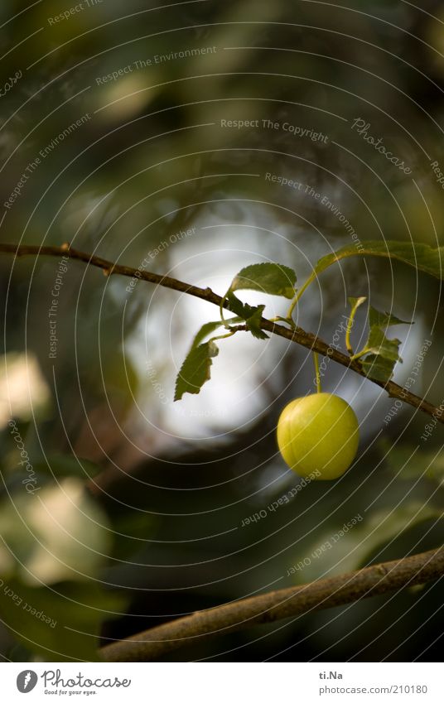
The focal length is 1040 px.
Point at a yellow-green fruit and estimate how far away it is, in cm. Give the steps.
Location: (318, 435)
Edge pixels: (309, 396), (329, 479)
Size in the image = sqrt((329 - 309)^2 + (479 - 396)^2) = 85 px
Real size ≈ 3.1 cm
Depth = focal length * real size / size in the image = 1040 * 3.1 / 85 = 37.9 cm
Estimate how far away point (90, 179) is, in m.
0.52
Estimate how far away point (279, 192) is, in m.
0.52
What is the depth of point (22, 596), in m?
0.42
